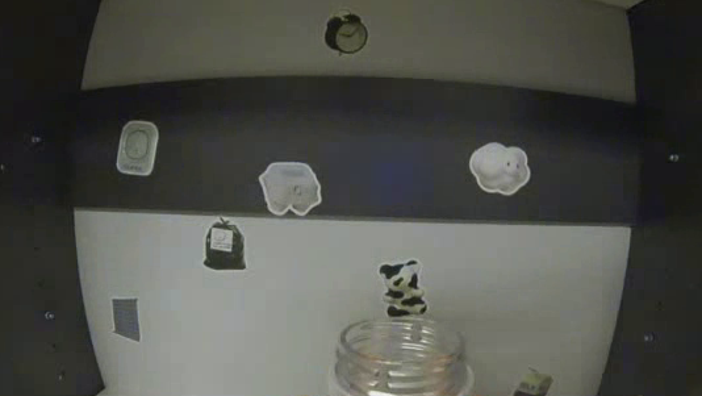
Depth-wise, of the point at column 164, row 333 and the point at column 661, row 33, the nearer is the point at column 661, row 33.
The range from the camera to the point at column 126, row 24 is 12 in.
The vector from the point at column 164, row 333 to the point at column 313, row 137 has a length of 9 in.
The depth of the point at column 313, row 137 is 12 in.
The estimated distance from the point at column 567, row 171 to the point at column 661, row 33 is 6 in.
